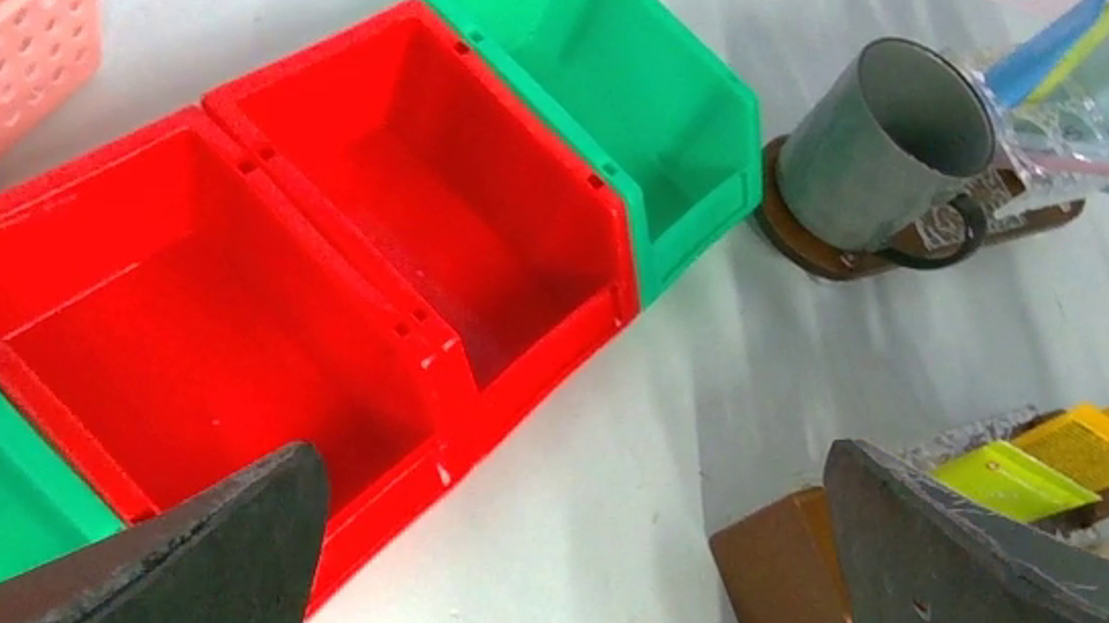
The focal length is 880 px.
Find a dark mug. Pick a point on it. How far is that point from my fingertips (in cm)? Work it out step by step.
Where the fingertips would meet: at (572, 469), depth ≈ 14.9 cm
Dark mug: at (890, 143), depth ≈ 43.6 cm
Forward = object depth − fingertip depth = 43.6 − 14.9 = 28.7 cm
Right of the fingertips ≈ 15.6 cm
Down from the fingertips ≈ -12.6 cm
Distance = √(forward² + right² + down²) = √(28.7² + 15.6² + (-12.6)²) = 35.0 cm
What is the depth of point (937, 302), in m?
0.570
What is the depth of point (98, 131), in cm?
40.7
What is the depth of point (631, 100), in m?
0.505
